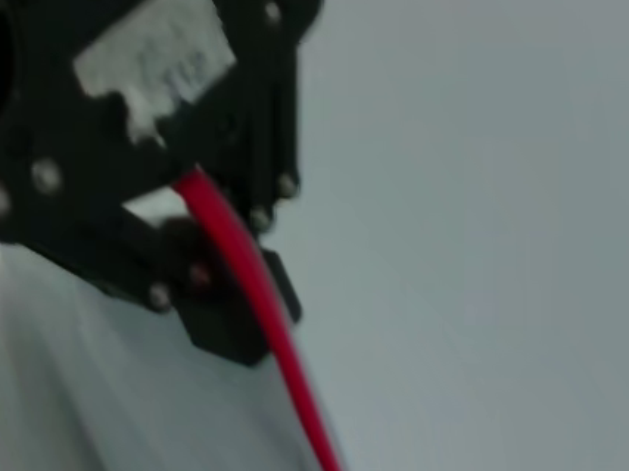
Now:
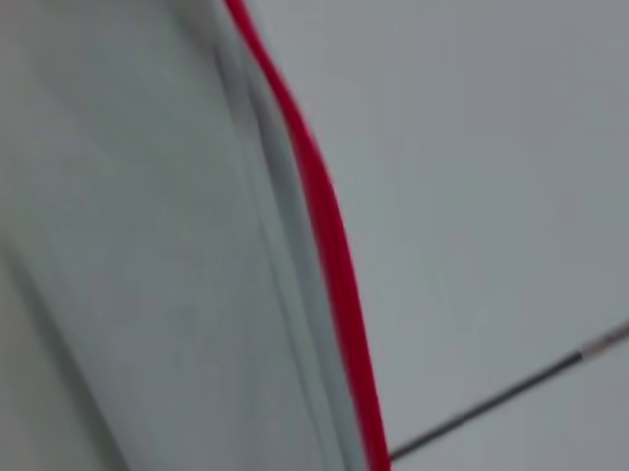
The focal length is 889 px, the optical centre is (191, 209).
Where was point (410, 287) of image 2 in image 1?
[469, 458]
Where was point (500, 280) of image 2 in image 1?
[560, 462]
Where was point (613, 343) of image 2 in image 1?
out of view
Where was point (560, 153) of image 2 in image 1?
[627, 346]
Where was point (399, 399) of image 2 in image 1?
out of view
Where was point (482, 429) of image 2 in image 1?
out of view
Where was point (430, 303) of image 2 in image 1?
out of view
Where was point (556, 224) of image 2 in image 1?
[619, 414]
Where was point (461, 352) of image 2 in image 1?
out of view
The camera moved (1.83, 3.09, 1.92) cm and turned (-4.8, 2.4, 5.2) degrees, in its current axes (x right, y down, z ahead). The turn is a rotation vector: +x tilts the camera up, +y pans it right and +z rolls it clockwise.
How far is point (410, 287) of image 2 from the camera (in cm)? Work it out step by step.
Same point in image 1: (469, 458)
Lens distortion: small
With the camera's turn undone = (469, 458) rotated by (4.8, -2.4, -5.2) degrees = (441, 353)
Shift in y = 353 - 287 = 66 px
Pixels from centre = 353 - 209 = 144 px
Depth = (focal length * move down - pixels from centre * move ahead) / shift = (889 * 3.09 - 144 * 1.92) / 66 = (2747.01 - 276.48) / 66 = 2470.53 / 66 = 37.4 cm
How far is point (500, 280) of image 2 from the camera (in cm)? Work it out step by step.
Same point in image 1: (560, 462)
Lens distortion: small
With the camera's turn undone = (560, 462) rotated by (4.8, -2.4, -5.2) degrees = (528, 348)
Shift in y = 348 - 280 = 68 px
Pixels from centre = 348 - 209 = 139 px
Depth = (focal length * move down - pixels from centre * move ahead) / shift = (889 * 3.09 - 139 * 1.92) / 68 = (2747.01 - 266.88) / 68 = 2480.13 / 68 = 36.5 cm
